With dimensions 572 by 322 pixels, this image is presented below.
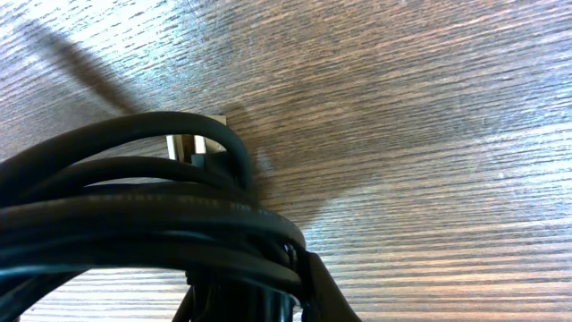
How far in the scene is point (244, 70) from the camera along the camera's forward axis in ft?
0.298

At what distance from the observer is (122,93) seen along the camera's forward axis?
10.5 centimetres

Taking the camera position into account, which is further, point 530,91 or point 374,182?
point 374,182

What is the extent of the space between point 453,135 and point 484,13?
0.033 m

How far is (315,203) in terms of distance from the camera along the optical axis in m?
0.112

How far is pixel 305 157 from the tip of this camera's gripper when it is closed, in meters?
0.037

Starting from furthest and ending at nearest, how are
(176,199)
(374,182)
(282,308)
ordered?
(374,182) > (282,308) > (176,199)

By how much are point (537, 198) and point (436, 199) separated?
0.096 ft

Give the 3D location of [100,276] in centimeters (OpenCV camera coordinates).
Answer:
(-11.3, 7.2, 17.8)

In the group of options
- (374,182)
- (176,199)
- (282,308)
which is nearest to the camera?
(176,199)

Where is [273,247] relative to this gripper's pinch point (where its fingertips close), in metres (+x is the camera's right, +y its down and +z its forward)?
(-0.002, -0.012, -0.017)

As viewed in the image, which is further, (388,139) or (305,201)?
(305,201)

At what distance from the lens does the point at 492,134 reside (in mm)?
84

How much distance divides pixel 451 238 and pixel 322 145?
0.060 meters

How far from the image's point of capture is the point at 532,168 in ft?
0.285

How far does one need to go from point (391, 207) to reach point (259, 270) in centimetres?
5.9

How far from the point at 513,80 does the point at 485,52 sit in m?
0.011

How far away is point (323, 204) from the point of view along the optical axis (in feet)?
0.364

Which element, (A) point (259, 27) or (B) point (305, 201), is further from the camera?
(B) point (305, 201)

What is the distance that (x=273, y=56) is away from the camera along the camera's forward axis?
87mm

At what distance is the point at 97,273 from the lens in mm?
177

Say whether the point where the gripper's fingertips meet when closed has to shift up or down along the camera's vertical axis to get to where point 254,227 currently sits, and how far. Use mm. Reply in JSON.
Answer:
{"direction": "up", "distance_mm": 19}

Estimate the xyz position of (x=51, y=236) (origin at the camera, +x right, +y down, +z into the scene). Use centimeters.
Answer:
(-3.8, 1.3, 4.7)

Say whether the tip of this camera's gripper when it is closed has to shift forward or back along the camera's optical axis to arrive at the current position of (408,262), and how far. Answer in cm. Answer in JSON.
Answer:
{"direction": "forward", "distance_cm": 2.2}

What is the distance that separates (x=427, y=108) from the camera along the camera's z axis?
8.5 cm

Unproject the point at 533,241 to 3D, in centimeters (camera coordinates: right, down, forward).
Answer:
(8.7, 2.8, 10.0)

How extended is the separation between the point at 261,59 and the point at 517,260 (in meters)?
0.115
